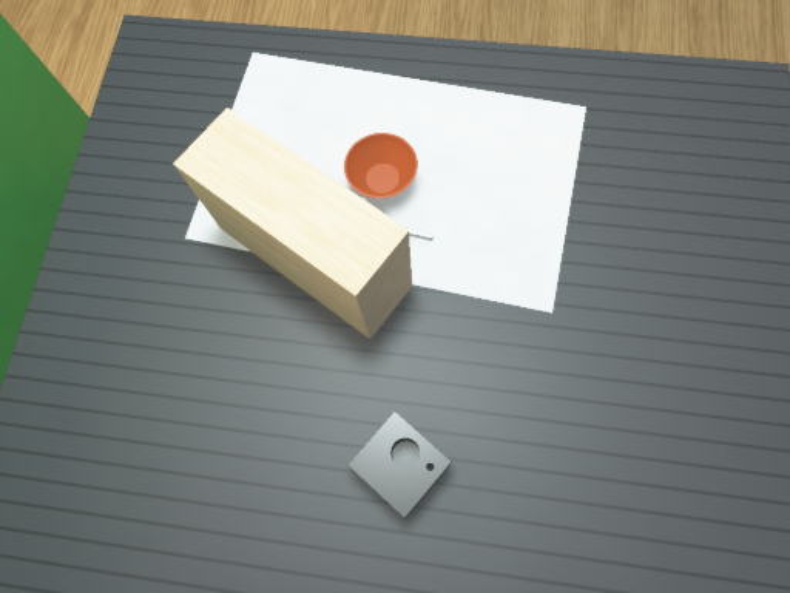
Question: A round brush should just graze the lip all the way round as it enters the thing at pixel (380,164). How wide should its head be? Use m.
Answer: 0.08

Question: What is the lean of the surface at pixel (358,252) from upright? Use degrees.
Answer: 90

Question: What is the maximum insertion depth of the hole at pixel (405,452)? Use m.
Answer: 0.03

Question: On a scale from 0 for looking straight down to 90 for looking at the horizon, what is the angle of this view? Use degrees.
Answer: 19

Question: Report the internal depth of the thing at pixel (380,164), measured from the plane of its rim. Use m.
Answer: 0.03

